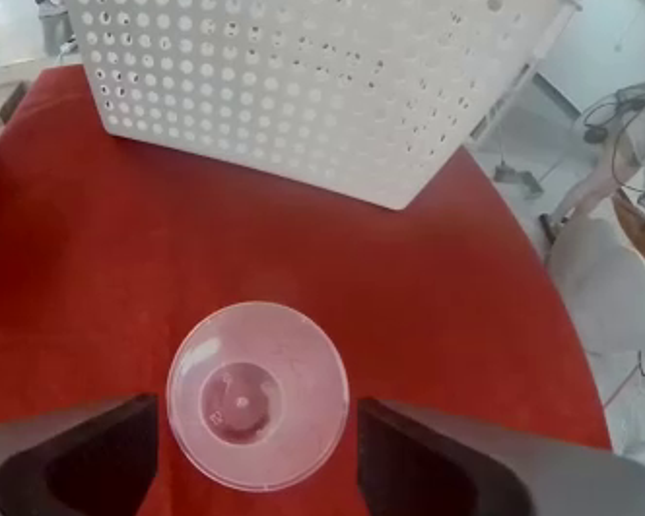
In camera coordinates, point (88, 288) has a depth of 0.162 m.
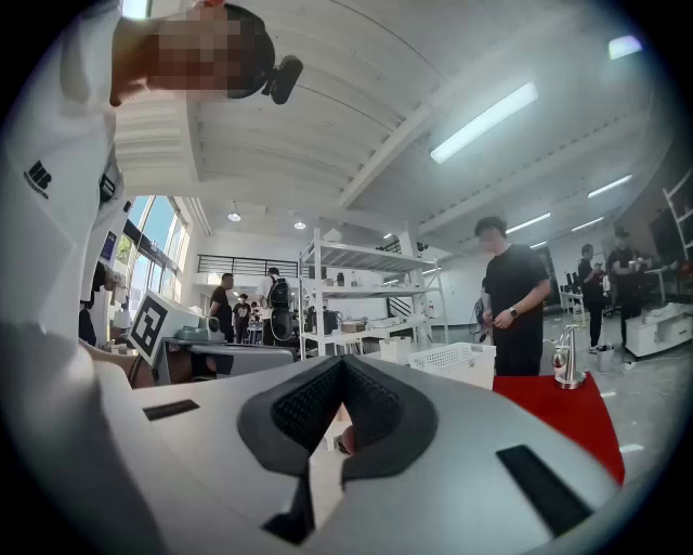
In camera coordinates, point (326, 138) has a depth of 1.474 m.
